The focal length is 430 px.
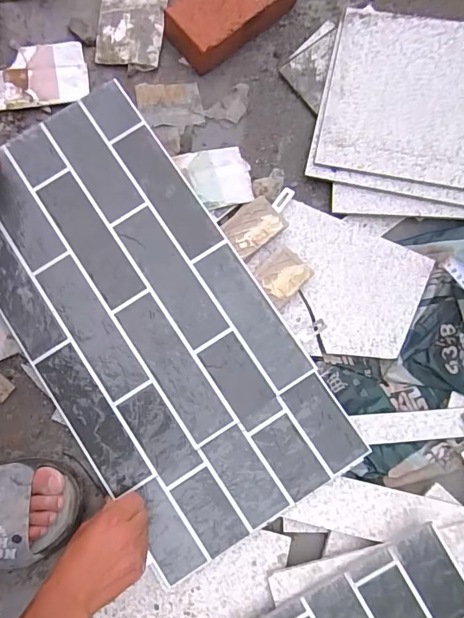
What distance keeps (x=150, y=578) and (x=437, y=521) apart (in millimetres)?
367

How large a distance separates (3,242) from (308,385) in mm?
438

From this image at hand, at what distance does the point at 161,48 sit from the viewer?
707 millimetres

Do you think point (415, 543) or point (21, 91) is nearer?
point (415, 543)

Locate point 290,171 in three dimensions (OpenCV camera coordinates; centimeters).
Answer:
(7.4, -19.7, 68.2)

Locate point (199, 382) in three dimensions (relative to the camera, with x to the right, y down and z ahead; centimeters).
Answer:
(-4.9, 9.7, 54.0)

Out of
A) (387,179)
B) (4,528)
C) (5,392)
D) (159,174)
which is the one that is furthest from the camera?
(387,179)

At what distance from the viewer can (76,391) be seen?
0.51 metres

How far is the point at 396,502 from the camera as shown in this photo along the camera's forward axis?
0.57 m

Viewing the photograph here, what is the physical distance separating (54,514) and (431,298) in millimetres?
585

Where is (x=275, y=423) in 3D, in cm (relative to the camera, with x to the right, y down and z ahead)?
(4.5, 15.0, 55.2)

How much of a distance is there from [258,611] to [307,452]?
210 millimetres

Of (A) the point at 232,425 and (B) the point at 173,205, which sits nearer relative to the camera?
(A) the point at 232,425

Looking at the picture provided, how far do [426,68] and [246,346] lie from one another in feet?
1.64

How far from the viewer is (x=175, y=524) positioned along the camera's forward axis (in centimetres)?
51.3

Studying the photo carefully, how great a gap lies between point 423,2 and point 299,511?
2.710 feet

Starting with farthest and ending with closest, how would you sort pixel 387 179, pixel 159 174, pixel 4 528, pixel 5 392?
pixel 387 179, pixel 159 174, pixel 5 392, pixel 4 528

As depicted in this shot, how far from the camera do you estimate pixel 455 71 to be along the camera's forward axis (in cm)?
71.7

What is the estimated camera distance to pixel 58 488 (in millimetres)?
483

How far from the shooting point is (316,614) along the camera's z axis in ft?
1.69

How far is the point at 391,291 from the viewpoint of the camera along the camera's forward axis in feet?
2.14

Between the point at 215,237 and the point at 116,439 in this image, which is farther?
the point at 215,237

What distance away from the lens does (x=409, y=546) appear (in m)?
0.54
